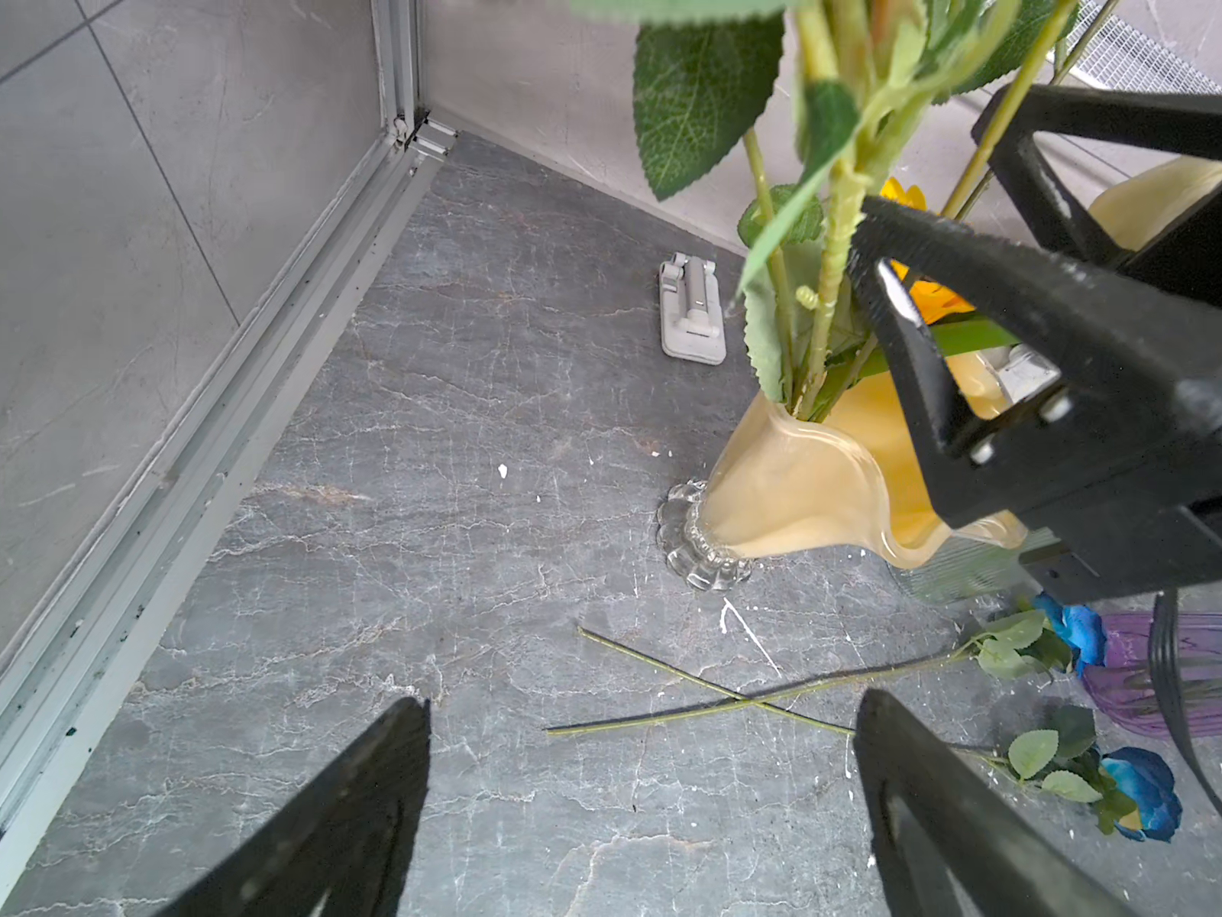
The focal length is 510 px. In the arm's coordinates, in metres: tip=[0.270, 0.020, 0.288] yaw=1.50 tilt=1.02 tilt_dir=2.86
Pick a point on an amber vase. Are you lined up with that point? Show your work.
Amber vase: at (798, 484)
Spot straight below the gripper: (502, 743)
Error right in the picture ≈ 0.108 m
Error up in the picture ≈ 0.101 m
Picture right, in the arm's axes = (cos(yaw), sin(yaw)) = (cos(1.50), sin(1.50)) = (0.071, 0.997)
Picture up, in the arm's axes = (-sin(yaw), cos(yaw)) = (-0.997, 0.071)
Move = error right × picture right + error up × picture up = 0.108 × (0.071, 0.997) + 0.101 × (-0.997, 0.071) = (-0.093, 0.115) m
Goal = tip + move = (0.270, 0.020) + (-0.093, 0.115) = (0.177, 0.135) m
Length of the move = √((-0.093)² + 0.115²) = 0.148 m
Lined up (within 0.02 m)? 0.148 ≥ 0.02, so no
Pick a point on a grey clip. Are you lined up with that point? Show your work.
Grey clip: at (691, 309)
Spot straight below the gripper: (502, 743)
Error right in the picture ≈ 0.131 m
Error up in the picture ≈ 0.346 m
Picture right, in the arm's axes = (cos(yaw), sin(yaw)) = (cos(1.50), sin(1.50)) = (0.071, 0.997)
Picture up, in the arm's axes = (-sin(yaw), cos(yaw)) = (-0.997, 0.071)
Move = error right × picture right + error up × picture up = 0.131 × (0.071, 0.997) + 0.346 × (-0.997, 0.071) = (-0.336, 0.155) m
Goal = tip + move = (0.270, 0.020) + (-0.336, 0.155) = (-0.066, 0.175) m
Length of the move = √((-0.336)² + 0.155²) = 0.370 m
Lined up (within 0.02 m)? 0.370 ≥ 0.02, so no
